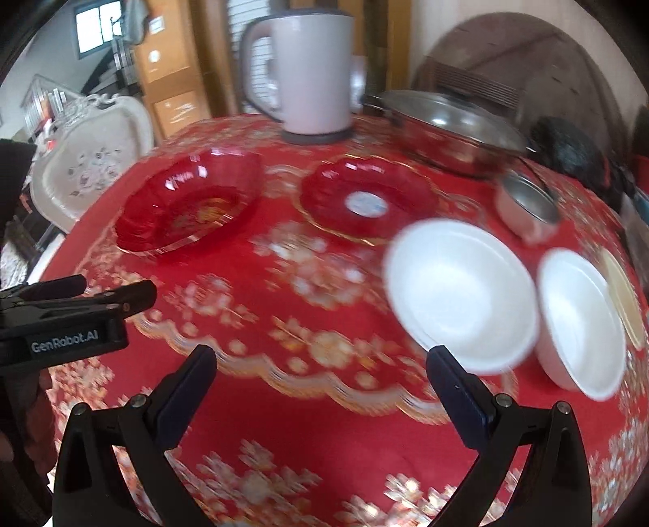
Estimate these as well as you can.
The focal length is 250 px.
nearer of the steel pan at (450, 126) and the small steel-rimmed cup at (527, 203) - The small steel-rimmed cup.
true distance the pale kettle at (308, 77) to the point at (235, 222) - 25.8 cm.
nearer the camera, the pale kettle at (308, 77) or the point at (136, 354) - The point at (136, 354).
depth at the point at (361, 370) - 17.3 cm.
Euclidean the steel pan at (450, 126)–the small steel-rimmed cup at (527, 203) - 22.0 cm.
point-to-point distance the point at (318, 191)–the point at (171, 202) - 21.3 cm.
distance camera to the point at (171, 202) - 30.3 cm.
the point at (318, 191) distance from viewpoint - 28.1 cm.
